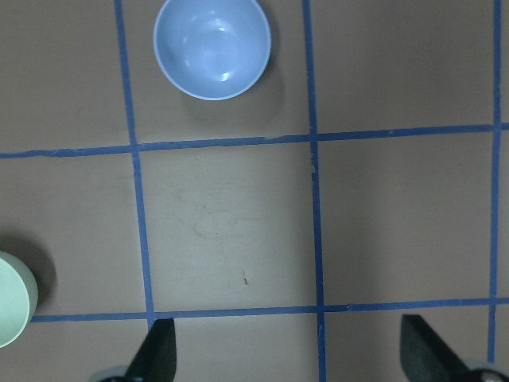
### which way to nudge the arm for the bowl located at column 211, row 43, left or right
Left.

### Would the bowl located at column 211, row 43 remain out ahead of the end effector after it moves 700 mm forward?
No.

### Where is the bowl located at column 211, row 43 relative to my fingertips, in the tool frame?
Left: 73 mm, up: 211 mm, forward: 336 mm.

